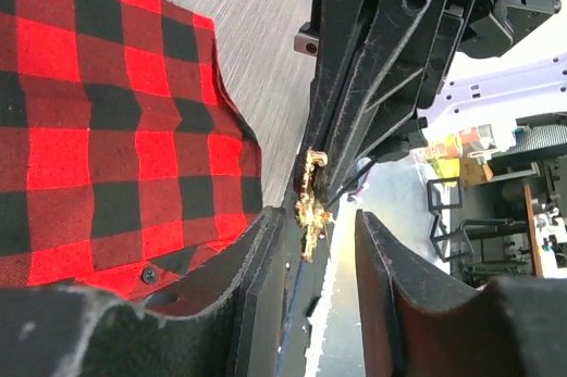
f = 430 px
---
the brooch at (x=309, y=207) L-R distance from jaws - 3 mm to the left
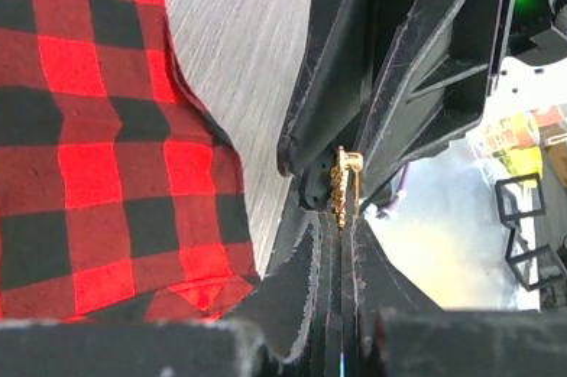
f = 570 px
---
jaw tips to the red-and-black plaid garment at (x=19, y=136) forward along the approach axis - 129 mm
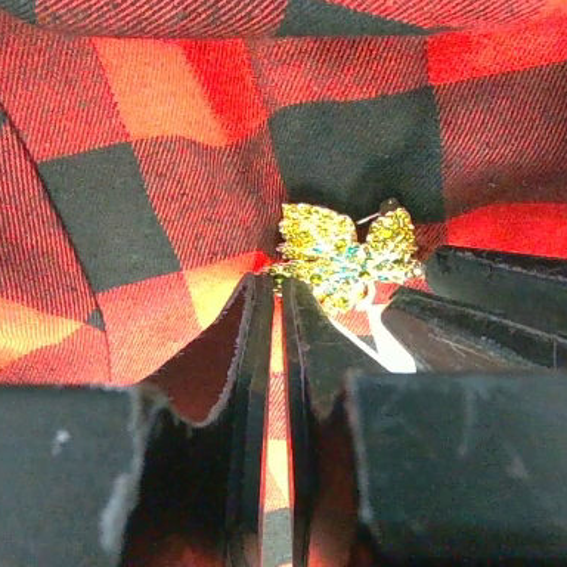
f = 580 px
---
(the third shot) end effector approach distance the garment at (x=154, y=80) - 18 mm
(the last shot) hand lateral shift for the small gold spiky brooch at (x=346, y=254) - 18 mm to the right
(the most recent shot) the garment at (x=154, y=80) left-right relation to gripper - Left
